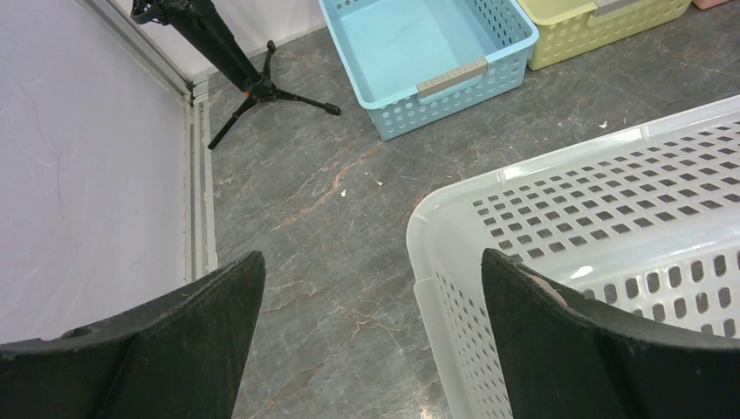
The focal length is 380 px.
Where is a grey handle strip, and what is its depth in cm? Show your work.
Pixel: (474, 69)
Edge pixels: (419, 91), (487, 63)
Size in the image = √((487 - 419)² + (91 - 63)²) = 74 px
Real size ≈ 7.9 cm
Depth = focal length · real size / size in the image = 380 · 7.9 / 74 = 40.6 cm
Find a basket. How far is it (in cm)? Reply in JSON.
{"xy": [435, 54], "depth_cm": 53.2}
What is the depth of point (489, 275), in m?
0.138
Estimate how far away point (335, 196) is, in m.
0.478
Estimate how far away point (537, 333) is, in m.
0.098
